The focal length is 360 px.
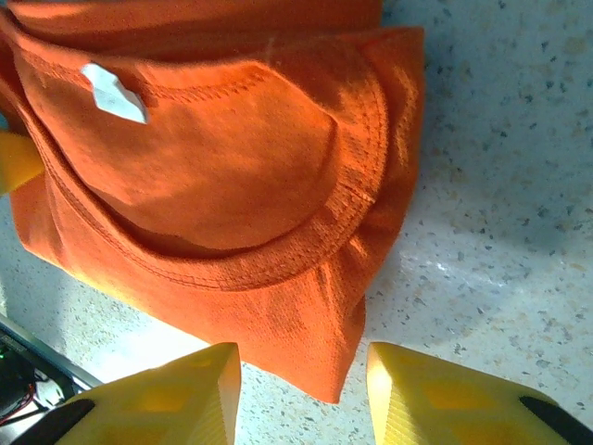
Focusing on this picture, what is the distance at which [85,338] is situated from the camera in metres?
0.307

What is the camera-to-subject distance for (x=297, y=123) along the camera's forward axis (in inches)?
3.98

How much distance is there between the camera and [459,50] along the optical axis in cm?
9.7

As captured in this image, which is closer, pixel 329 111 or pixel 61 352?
pixel 329 111

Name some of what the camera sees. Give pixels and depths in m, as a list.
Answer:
- white label (114, 93): 0.118 m
- t-shirt (214, 177): 0.121 m

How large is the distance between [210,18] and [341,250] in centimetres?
8.0

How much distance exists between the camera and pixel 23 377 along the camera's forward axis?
40.2 cm

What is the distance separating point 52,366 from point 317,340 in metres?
0.382

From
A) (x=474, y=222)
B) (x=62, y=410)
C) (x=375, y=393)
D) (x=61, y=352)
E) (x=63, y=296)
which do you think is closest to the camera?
(x=62, y=410)

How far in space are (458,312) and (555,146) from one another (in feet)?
0.201

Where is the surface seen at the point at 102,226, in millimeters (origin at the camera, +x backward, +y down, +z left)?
(-153, 0, 83)

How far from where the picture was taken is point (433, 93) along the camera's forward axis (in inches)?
4.12

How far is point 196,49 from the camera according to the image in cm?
10.3

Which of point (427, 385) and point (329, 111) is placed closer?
point (427, 385)

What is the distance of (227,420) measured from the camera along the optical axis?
0.079 metres

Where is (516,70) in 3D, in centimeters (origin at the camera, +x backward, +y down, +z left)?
(-9.3, -4.0, -5.7)

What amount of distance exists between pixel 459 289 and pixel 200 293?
9.4 centimetres

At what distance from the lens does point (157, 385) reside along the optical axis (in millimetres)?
71
